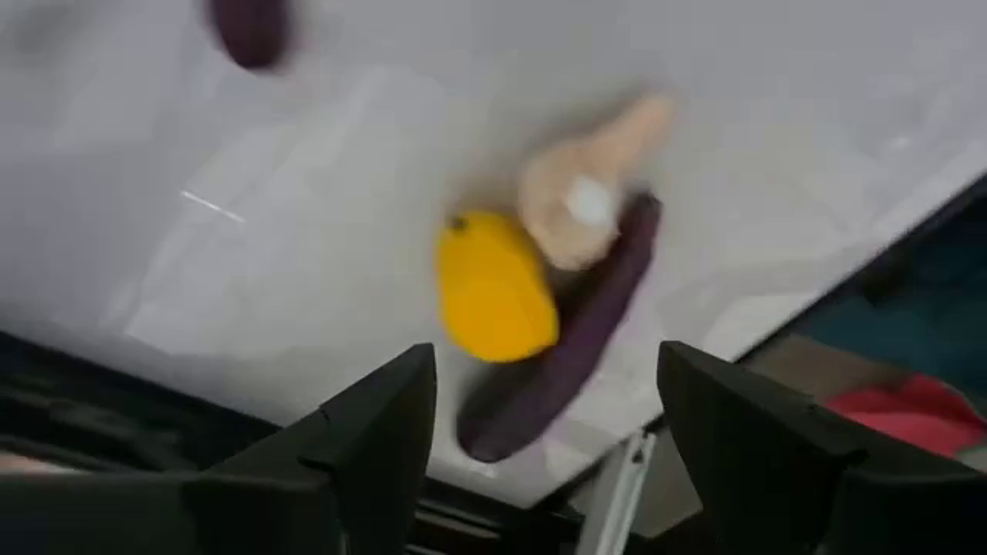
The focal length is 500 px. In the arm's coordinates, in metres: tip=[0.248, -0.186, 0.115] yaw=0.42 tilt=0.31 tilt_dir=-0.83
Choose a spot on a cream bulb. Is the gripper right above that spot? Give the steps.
Cream bulb: at (583, 193)
Going straight down, the gripper lands at: (494, 161)
Offset right in the image ≈ 0.026 m
Offset up in the image ≈ 0.002 m
Image right, in the arm's axes = (cos(yaw), sin(yaw)) = (cos(0.42), sin(0.42)) = (0.913, 0.408)
Image up, in the arm's axes = (-sin(yaw), cos(yaw)) = (-0.408, 0.913)
Move = offset right * image right + offset up * image up = 0.026 * (0.913, 0.408) + 0.002 * (-0.408, 0.913) = (0.023, 0.012) m
Goal = tip + move = (0.248, -0.186) + (0.023, 0.012) = (0.271, -0.174) m
Length of the move = sqrt(0.023^2 + 0.012^2) = 0.026 m
Lined up (within 0.02 m)? 0.026 >= 0.02, so no
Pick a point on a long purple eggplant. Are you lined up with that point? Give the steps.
Long purple eggplant: at (565, 343)
Going straight down, the gripper lands at: (494, 161)
Offset right in the image ≈ 0.027 m
Offset up in the image ≈ -0.072 m
Image right, in the arm's axes = (cos(yaw), sin(yaw)) = (cos(0.42), sin(0.42)) = (0.913, 0.408)
Image up, in the arm's axes = (-sin(yaw), cos(yaw)) = (-0.408, 0.913)
Move = offset right * image right + offset up * image up = 0.027 * (0.913, 0.408) + (-0.072) * (-0.408, 0.913) = (0.054, -0.055) m
Goal = tip + move = (0.248, -0.186) + (0.054, -0.055) = (0.302, -0.241) m
Length of the move = sqrt(0.054^2 + (-0.055)^2) = 0.077 m
Lined up (within 0.02 m)? 0.077 >= 0.02, so no
